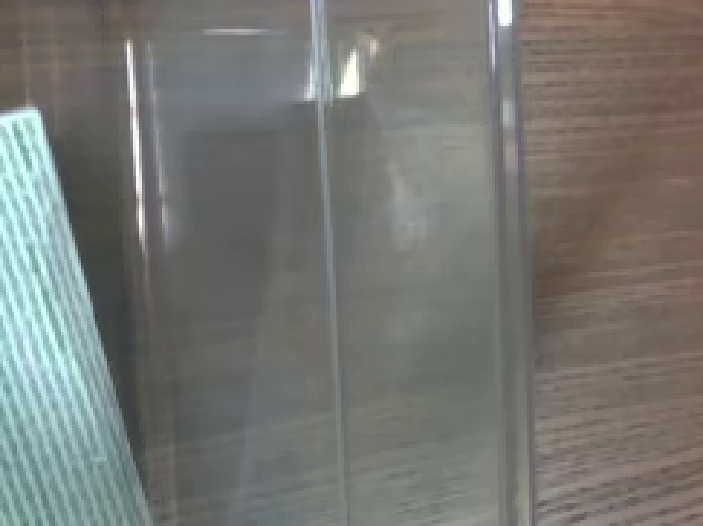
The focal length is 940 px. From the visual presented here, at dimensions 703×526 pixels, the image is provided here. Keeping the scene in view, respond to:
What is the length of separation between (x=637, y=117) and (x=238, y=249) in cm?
12.3

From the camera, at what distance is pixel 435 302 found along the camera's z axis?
0.23 m

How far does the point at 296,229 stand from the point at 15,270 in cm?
8.1

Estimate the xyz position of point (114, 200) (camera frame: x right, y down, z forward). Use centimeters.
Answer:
(-4.9, -1.3, 18.9)

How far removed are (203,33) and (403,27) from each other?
0.167 feet

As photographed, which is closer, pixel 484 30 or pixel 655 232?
pixel 484 30

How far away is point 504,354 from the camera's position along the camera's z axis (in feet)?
0.81

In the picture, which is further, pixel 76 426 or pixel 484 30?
pixel 484 30

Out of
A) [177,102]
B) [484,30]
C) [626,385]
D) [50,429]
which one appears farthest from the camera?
[626,385]

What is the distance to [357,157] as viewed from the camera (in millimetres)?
221

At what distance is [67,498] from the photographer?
14.8 centimetres

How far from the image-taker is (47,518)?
0.15 metres

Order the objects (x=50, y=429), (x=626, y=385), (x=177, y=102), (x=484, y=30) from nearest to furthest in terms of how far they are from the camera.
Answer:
(x=50, y=429) < (x=177, y=102) < (x=484, y=30) < (x=626, y=385)

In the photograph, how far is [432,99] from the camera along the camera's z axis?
0.23m

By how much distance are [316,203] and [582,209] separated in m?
0.08

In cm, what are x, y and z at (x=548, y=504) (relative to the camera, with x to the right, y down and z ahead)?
(4.9, 6.3, 25.6)

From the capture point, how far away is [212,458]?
20.3cm

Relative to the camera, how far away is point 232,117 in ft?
0.67

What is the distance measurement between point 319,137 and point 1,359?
0.10m

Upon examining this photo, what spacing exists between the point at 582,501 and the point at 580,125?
99 millimetres

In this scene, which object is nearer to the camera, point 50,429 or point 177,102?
point 50,429

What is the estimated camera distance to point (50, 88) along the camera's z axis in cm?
18.1

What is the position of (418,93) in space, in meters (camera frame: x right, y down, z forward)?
(0.014, -0.040, 0.229)
